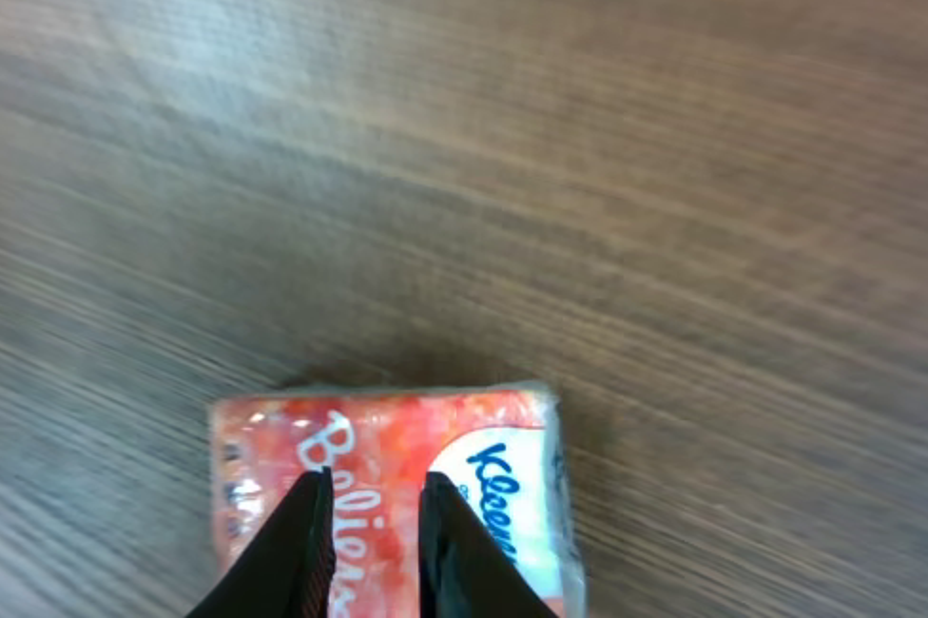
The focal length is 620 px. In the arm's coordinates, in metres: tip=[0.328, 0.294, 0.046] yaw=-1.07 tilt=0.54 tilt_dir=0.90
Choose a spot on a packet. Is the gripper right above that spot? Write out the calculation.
Packet: pixel (476, 434)
Where the gripper would land: (403, 462)
Error right in the picture ≈ 0.013 m
Error up in the picture ≈ 0.005 m
Picture right, in the arm's axes = (cos(yaw), sin(yaw)) = (cos(-1.07), sin(-1.07)) = (0.480, -0.877)
Picture up, in the arm's axes = (-sin(yaw), cos(yaw)) = (0.877, 0.480)
Move = error right × picture right + error up × picture up = 0.013 × (0.480, -0.877) + 0.005 × (0.877, 0.480) = (0.011, -0.009) m
New position = tip + move = (0.328, 0.294) + (0.011, -0.009) = (0.339, 0.285) m
Length of the move = √(0.011² + (-0.009)²) = 0.014 m
Lined up (within 0.02 m)? 0.014 < 0.02, so yes
